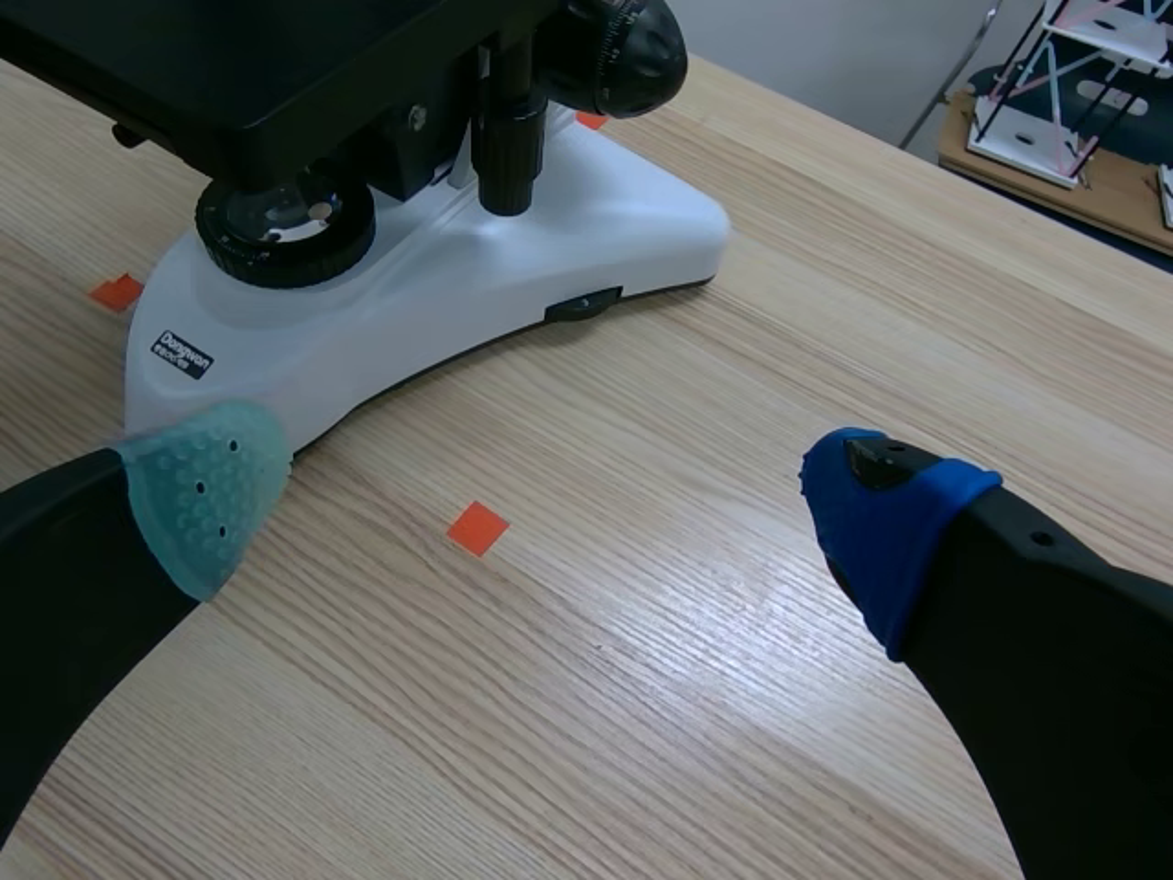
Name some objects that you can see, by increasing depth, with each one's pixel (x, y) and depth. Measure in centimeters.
orange square sticker: [477, 528]; 30.5 cm
orange square sticker: [120, 294]; 34.4 cm
white rack: [1054, 153]; 94.4 cm

